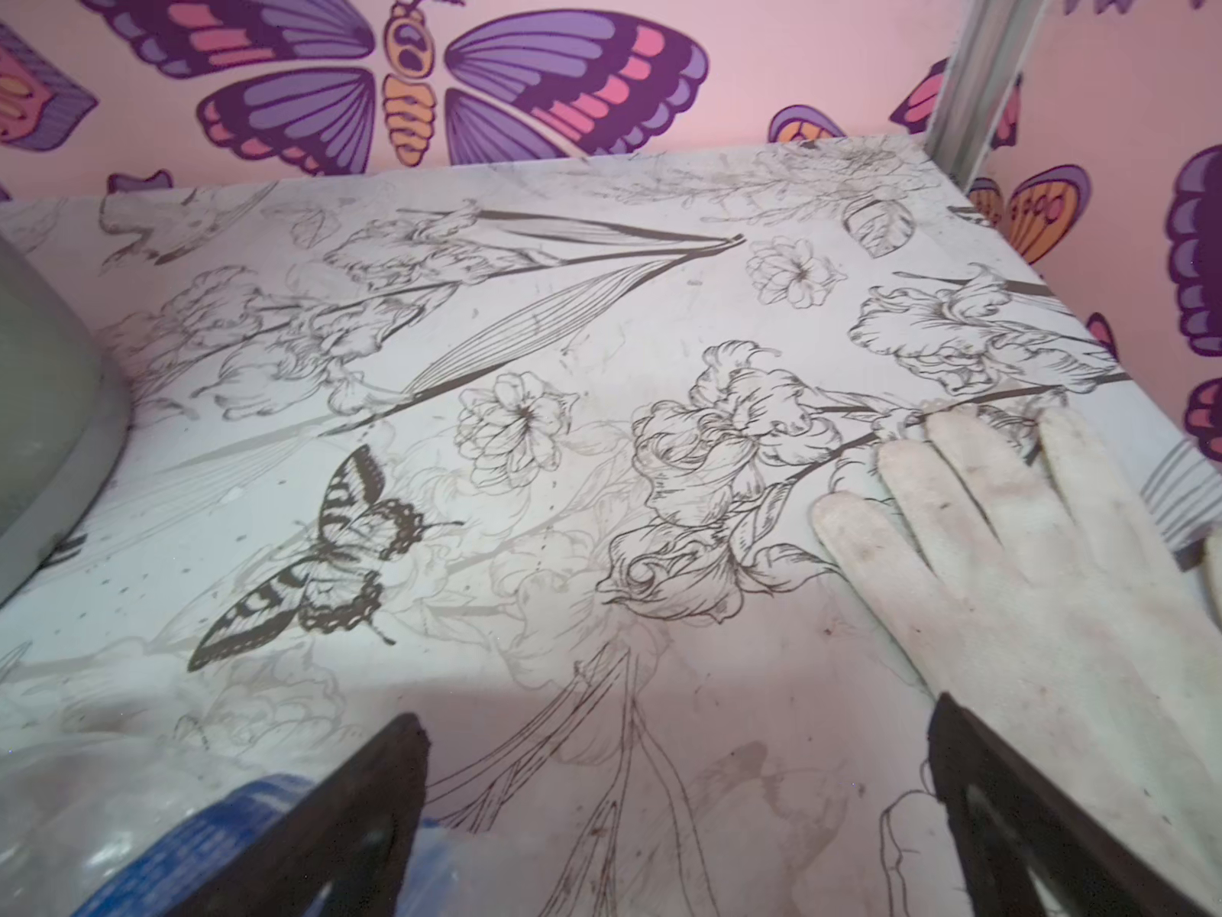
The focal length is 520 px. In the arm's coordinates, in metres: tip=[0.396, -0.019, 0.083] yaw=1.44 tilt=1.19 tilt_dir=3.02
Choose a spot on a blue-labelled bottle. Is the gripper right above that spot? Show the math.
Blue-labelled bottle: pixel (166, 850)
Spot straight below the gripper: (686, 813)
Gap right in the image ≈ -0.098 m
Gap up in the image ≈ -0.014 m
Image right, in the arm's axes = (cos(yaw), sin(yaw)) = (cos(1.44), sin(1.44)) = (0.130, 0.991)
Image up, in the arm's axes = (-sin(yaw), cos(yaw)) = (-0.991, 0.130)
Move = gap right × image right + gap up × image up = -0.098 × (0.130, 0.991) + (-0.014) × (-0.991, 0.130) = (0.001, -0.099) m
Target = tip + move = (0.396, -0.019) + (0.001, -0.099) = (0.397, -0.118) m
Length of the move = √(0.001² + (-0.099)²) = 0.099 m
Lined up (within 0.02 m)? 0.099 ≥ 0.02, so no
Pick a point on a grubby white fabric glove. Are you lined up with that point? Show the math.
Grubby white fabric glove: pixel (1071, 596)
Spot straight below the gripper: (686, 813)
Gap right in the image ≈ 0.137 m
Gap up in the image ≈ 0.061 m
Image right, in the arm's axes = (cos(yaw), sin(yaw)) = (cos(1.44), sin(1.44)) = (0.130, 0.991)
Image up, in the arm's axes = (-sin(yaw), cos(yaw)) = (-0.991, 0.130)
Move = gap right × image right + gap up × image up = 0.137 × (0.130, 0.991) + 0.061 × (-0.991, 0.130) = (-0.043, 0.144) m
Target = tip + move = (0.396, -0.019) + (-0.043, 0.144) = (0.353, 0.125) m
Length of the move = √((-0.043)² + 0.144²) = 0.150 m
Lined up (within 0.02 m)? 0.150 ≥ 0.02, so no
